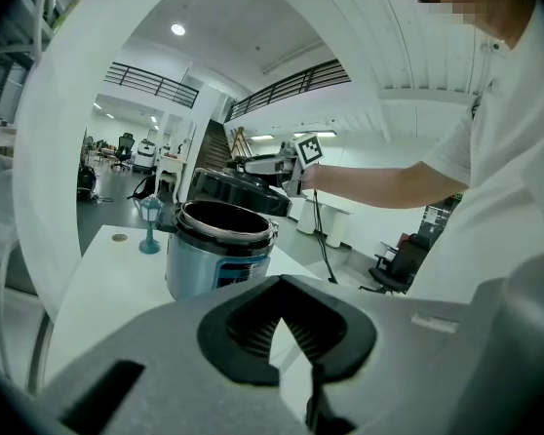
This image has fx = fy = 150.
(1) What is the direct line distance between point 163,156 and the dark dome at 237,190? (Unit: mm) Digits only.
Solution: 2687
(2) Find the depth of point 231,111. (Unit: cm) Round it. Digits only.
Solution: 529
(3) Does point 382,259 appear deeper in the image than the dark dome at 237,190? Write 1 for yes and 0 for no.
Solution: 1
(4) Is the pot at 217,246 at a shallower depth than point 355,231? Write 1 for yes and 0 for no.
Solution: 1
